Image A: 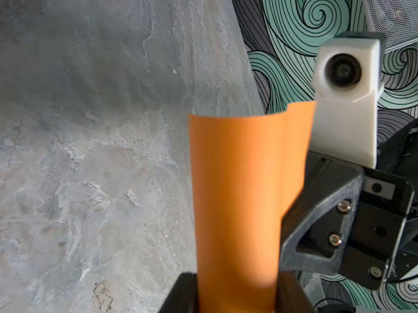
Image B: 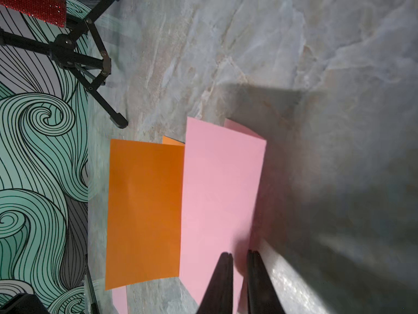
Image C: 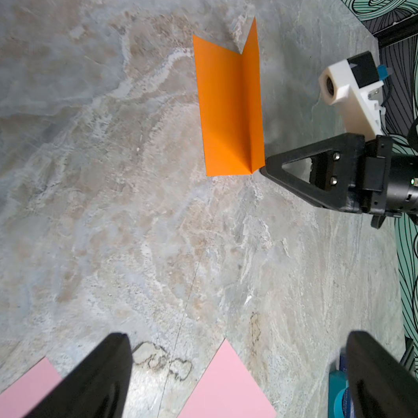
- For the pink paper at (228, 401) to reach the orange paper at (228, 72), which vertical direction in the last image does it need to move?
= up
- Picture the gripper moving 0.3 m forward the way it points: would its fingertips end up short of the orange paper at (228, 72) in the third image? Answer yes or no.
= No.
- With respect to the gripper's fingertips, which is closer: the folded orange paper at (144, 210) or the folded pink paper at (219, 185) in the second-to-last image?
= folded pink paper
